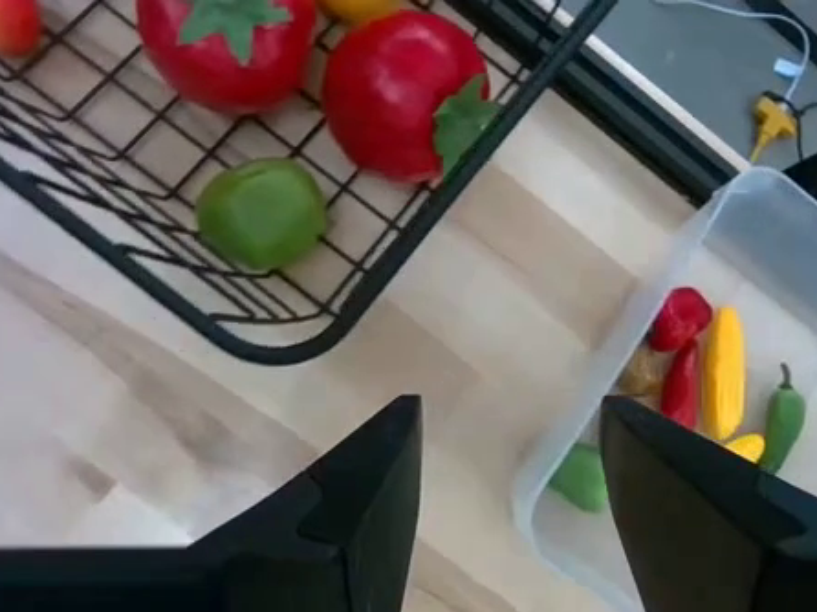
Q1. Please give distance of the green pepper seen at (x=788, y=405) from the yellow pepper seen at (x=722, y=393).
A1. 3.7 cm

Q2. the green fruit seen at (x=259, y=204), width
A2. 5.0 cm

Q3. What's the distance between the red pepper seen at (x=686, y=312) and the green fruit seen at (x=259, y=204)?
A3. 19.4 cm

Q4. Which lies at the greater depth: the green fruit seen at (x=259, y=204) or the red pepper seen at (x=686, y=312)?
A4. the red pepper

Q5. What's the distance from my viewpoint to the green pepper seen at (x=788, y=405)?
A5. 29.0 cm

